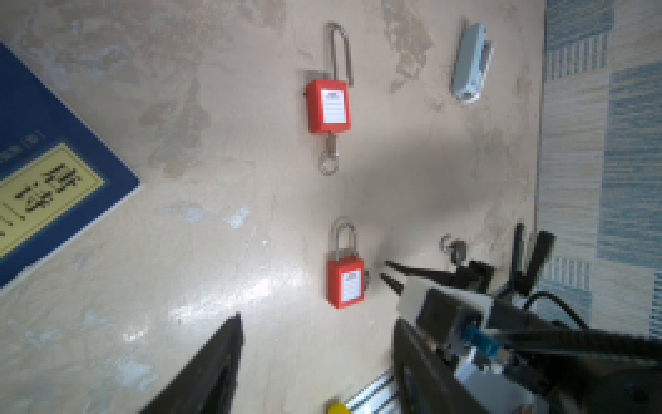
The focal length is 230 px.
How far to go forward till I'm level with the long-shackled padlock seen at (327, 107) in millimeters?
Roughly 179 mm
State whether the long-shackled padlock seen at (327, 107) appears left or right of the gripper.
Right
